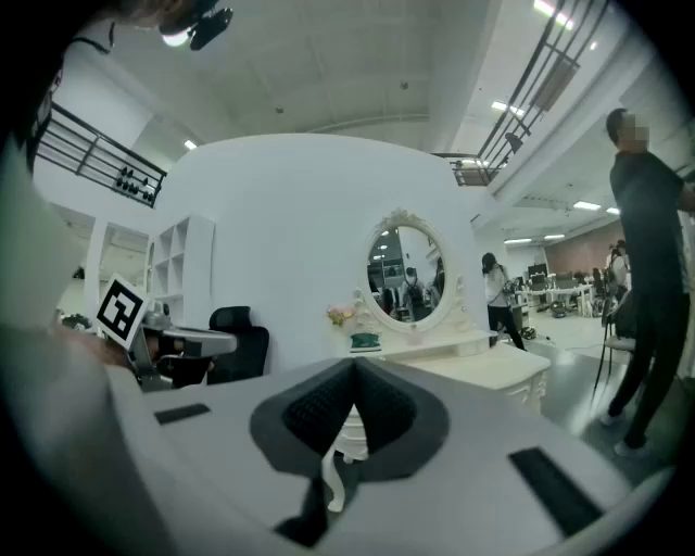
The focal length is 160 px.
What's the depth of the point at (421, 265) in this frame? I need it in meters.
0.934
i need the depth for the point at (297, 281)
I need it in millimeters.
1014
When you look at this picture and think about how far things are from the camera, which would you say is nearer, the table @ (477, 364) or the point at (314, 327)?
table @ (477, 364)
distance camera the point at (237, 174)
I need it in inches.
51.0
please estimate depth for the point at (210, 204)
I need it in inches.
51.2
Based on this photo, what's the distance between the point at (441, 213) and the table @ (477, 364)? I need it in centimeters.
86.0
